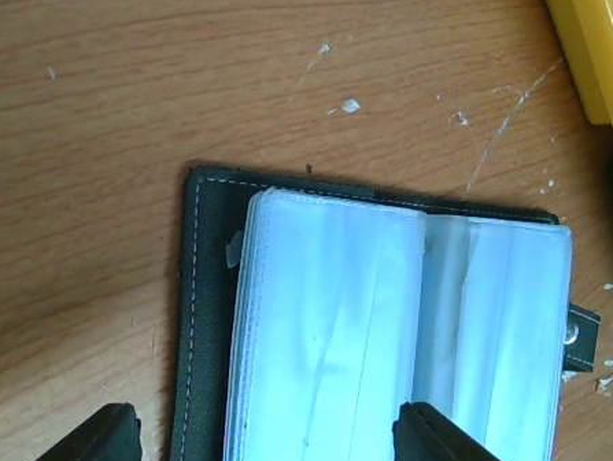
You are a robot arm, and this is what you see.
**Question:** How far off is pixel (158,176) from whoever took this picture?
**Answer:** About 128 millimeters.

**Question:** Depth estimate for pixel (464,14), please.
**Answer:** I'd say 189 millimeters.

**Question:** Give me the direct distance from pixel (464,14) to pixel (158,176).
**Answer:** My estimate is 124 millimeters.

